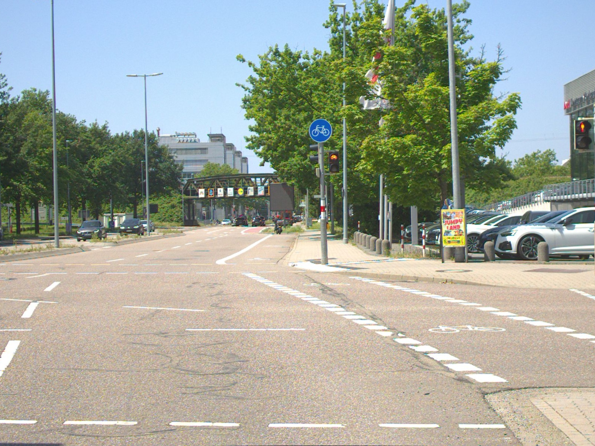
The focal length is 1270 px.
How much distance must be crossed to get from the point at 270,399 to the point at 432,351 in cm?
346

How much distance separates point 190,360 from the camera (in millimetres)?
12143

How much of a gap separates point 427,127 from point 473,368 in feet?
75.5

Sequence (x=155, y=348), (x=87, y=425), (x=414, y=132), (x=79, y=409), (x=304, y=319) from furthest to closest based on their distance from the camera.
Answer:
1. (x=414, y=132)
2. (x=304, y=319)
3. (x=155, y=348)
4. (x=79, y=409)
5. (x=87, y=425)

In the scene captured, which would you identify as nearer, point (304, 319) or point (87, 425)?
point (87, 425)

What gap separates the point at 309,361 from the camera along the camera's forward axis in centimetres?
1204

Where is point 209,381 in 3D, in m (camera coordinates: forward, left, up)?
(10.77, 0.74, -1.32)

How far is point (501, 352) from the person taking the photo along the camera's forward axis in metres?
12.7

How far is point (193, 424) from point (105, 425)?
23.5 inches

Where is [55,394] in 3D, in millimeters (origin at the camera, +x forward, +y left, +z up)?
(10087, 1907, -1346)

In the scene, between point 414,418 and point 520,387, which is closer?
point 414,418

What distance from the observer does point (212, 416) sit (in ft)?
29.5

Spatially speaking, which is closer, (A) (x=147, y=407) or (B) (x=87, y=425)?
(B) (x=87, y=425)

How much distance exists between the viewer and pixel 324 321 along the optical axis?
16013mm

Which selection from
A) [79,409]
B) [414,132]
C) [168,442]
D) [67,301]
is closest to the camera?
[168,442]

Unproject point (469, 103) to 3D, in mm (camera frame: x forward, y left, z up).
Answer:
(34192, -4630, 3198)

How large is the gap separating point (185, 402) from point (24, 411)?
121 centimetres

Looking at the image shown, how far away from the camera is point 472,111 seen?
3388cm

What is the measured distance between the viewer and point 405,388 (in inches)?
406

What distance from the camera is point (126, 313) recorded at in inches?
693

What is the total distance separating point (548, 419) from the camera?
8.88 metres

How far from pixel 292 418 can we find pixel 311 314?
8.00 m

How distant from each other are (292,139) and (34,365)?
55.5 metres
